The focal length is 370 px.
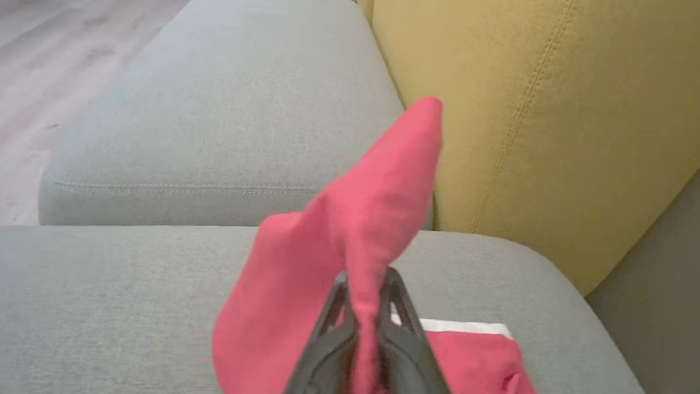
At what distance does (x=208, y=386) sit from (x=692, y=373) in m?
0.666

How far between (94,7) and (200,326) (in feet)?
8.752

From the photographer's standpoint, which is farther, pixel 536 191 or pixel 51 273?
pixel 536 191

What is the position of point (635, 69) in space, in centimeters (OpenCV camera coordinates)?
(28.4, -12.7, 36.9)

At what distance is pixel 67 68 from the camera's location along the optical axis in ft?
5.134

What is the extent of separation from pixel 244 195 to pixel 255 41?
48.0 centimetres

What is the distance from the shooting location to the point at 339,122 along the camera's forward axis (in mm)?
608

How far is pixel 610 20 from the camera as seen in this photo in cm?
35.1

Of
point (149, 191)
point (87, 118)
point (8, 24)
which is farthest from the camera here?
point (8, 24)

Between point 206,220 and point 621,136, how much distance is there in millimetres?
511

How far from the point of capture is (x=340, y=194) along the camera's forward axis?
103mm

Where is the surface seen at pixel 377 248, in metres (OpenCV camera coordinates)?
(0.007, 0.013, 0.091)

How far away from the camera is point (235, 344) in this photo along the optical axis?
0.610 ft

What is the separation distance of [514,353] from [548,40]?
0.308 m

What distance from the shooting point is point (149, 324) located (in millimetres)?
272

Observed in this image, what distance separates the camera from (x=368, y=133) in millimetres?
604

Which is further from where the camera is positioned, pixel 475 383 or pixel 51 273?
pixel 51 273

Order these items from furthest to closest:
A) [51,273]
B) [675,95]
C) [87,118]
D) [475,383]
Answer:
[87,118], [675,95], [51,273], [475,383]

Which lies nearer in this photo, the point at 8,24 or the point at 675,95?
the point at 675,95

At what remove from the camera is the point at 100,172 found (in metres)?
0.488

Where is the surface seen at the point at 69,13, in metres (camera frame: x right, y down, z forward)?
(-1.525, -0.991, 2.144)

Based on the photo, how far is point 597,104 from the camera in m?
0.391

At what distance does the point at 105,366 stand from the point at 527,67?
46.2cm
